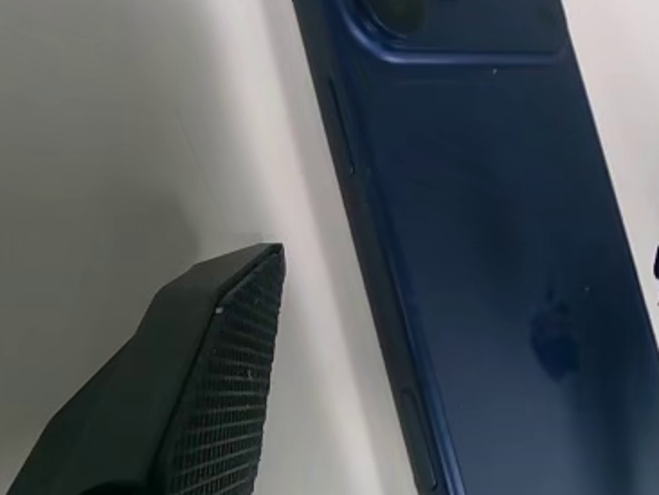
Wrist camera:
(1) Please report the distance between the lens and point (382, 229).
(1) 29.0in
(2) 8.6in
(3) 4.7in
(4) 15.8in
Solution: 3
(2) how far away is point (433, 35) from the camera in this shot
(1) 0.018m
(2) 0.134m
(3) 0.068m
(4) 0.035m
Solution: 2
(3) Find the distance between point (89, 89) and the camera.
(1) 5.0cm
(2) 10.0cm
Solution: 2
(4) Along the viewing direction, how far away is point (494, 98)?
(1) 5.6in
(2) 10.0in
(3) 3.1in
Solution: 1
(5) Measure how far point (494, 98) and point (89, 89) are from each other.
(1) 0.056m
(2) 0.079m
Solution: 2
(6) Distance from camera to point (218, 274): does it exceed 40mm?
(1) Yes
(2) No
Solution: 1
